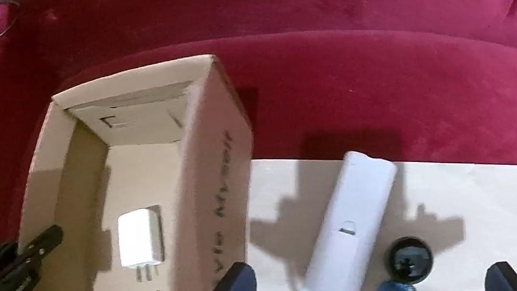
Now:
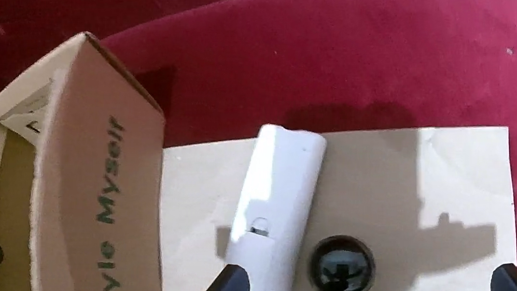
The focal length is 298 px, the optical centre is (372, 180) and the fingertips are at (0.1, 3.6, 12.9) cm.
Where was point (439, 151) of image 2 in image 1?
[476, 180]
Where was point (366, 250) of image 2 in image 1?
[428, 247]
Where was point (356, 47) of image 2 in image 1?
[414, 93]
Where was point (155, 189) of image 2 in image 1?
[245, 192]
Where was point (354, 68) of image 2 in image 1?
[412, 109]
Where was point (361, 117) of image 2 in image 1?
[418, 150]
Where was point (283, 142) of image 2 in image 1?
[366, 166]
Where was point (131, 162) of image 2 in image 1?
[235, 168]
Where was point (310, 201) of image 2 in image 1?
[383, 211]
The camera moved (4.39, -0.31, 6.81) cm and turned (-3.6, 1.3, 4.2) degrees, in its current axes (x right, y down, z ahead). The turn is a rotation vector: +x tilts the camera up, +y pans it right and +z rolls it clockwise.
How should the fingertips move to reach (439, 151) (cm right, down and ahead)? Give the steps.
Match in image 1: (476, 180)
Lens distortion: too large to triangulate
Estimated depth ≈ 19.9 cm
Right of the camera = (x − centre x) × depth ÷ focal length = (439 − 372) × 19.9 ÷ 298 = 4.5 cm
Down from the camera = (y − centre y) × depth ÷ focal length = (151 − 180) × 19.9 ÷ 298 = -1.9 cm
Offset = (right, down, depth) − fingertips = (4.5, -1.9, 19.9) − (0.1, 3.6, 12.9) = (4.4, -5.5, 7.0) cm
Between the fingers? no
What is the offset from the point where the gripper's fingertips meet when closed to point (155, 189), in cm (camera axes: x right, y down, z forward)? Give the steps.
Match in image 1: (245, 192)
Lens distortion: too large to triangulate
Estimated depth ≈ 17.7 cm
Right of the camera ≈ -16.1 cm
Down from the camera ≈ 0.7 cm
Offset = (right, down, depth) − fingertips = (-16.1, 0.7, 17.7) − (0.1, 3.6, 12.9) = (-16.2, -2.9, 4.8) cm
Between the fingers? no
